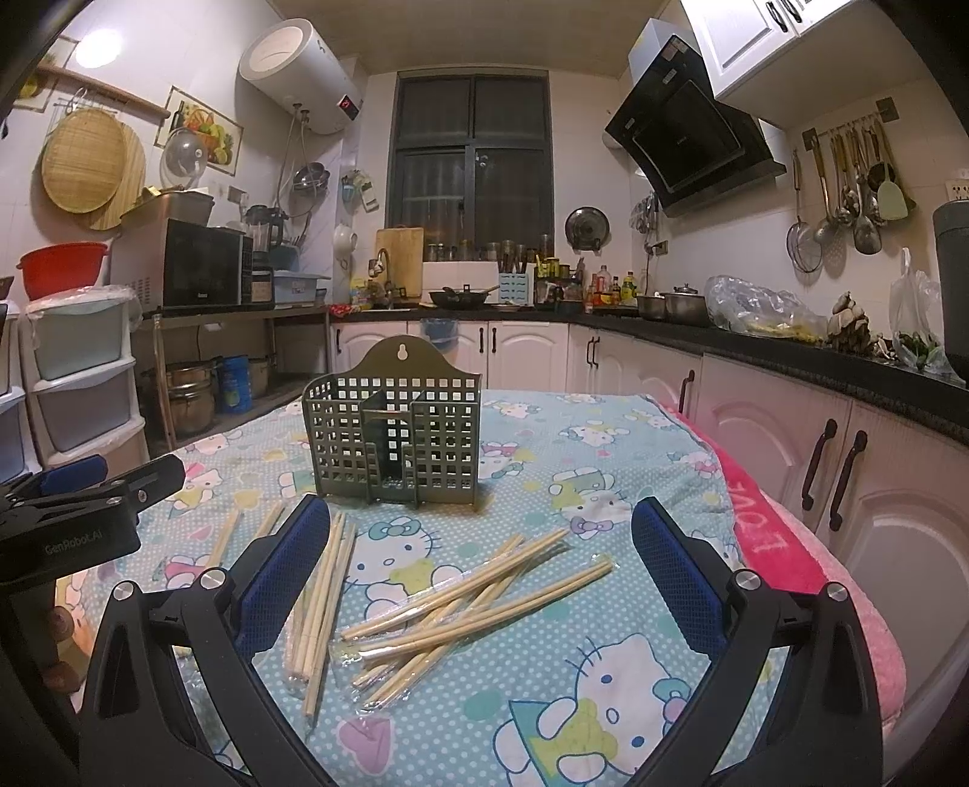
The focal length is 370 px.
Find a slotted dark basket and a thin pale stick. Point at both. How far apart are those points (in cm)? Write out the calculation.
Slotted dark basket: at (395, 424), depth: about 35.3 cm
Thin pale stick: at (499, 566), depth: about 25.6 cm
Offset across the image: about 13.9 cm
Depth offset = 35.3 - 25.6 = 9.7 cm
Total distance = sqrt(offset across the image^2 + depth offset^2) = sqrt(13.9^2 + 9.7^2) = 16.9 cm
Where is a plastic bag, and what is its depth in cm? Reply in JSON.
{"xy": [742, 307], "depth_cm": 54.4}
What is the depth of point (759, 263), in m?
1.00
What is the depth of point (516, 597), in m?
0.23
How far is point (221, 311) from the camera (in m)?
0.99
